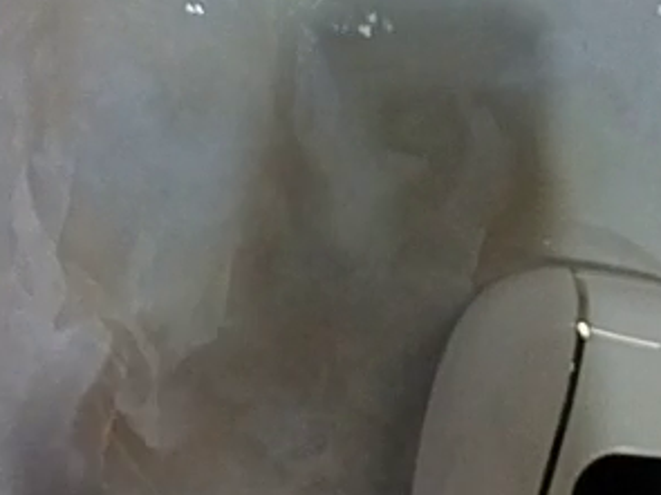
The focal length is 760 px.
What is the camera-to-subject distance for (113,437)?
123mm

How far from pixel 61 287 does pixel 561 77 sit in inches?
3.32

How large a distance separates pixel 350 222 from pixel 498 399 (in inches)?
1.36

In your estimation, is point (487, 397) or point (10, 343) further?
point (10, 343)

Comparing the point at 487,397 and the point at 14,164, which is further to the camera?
the point at 14,164

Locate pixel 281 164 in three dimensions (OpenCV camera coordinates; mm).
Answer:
(-7, -12, 112)

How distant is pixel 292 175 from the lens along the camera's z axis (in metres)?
0.11

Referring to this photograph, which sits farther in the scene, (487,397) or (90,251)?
(90,251)

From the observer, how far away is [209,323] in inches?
4.63

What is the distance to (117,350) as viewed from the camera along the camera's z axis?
4.73 inches

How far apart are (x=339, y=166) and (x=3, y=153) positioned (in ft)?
0.18

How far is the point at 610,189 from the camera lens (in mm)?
108

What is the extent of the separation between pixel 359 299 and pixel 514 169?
0.099 feet

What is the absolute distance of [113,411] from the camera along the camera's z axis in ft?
0.40

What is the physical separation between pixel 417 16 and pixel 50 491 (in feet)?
0.33

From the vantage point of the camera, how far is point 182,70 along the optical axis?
110 mm

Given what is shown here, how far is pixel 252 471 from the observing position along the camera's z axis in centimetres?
12.2

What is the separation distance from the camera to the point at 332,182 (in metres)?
0.11

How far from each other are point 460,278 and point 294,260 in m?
0.03

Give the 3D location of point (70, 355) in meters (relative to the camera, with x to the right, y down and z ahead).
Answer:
(-0.043, 0.018, 0.121)

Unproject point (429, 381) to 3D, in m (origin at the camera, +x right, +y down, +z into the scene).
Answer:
(0.015, 0.021, 0.117)
